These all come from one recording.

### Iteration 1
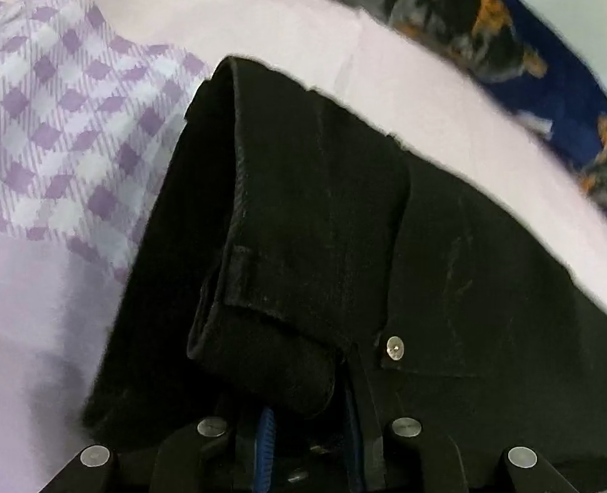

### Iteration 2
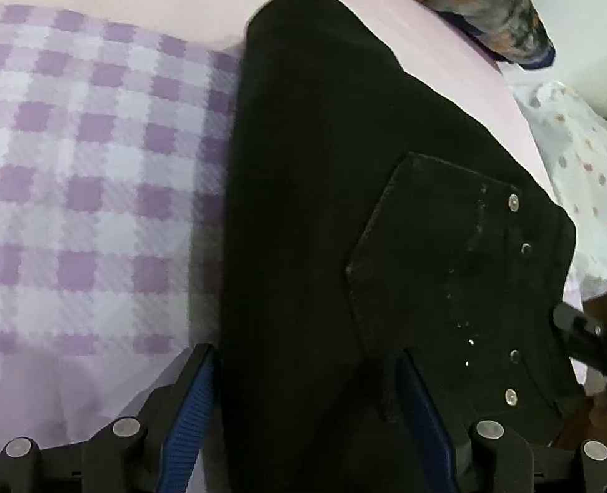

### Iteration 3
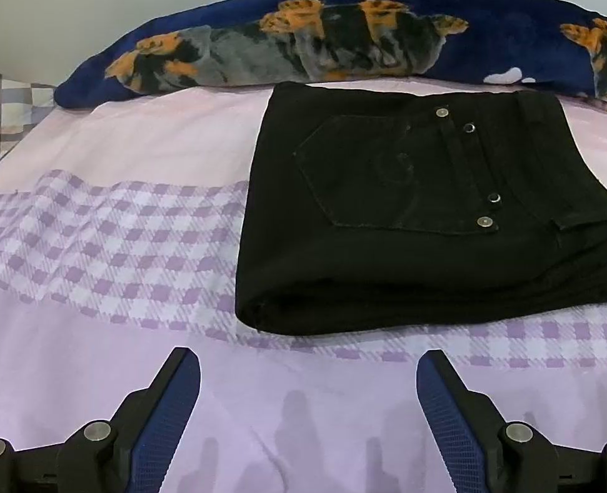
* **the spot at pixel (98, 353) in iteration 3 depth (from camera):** 21.2 centimetres
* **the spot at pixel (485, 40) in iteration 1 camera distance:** 33.8 centimetres
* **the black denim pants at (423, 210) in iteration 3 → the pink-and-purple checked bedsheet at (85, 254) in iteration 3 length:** 24.7 centimetres
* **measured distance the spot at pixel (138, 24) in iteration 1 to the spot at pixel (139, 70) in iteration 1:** 4.1 centimetres
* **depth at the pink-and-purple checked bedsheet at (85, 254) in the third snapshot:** 26.5 centimetres
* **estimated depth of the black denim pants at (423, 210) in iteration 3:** 23.5 centimetres
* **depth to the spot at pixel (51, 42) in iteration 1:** 14.9 centimetres
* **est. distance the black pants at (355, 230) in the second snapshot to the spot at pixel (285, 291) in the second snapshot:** 4.2 centimetres
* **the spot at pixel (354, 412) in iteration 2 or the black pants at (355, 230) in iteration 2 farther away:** The black pants at (355, 230) in iteration 2
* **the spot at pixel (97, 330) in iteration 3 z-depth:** 22.3 centimetres
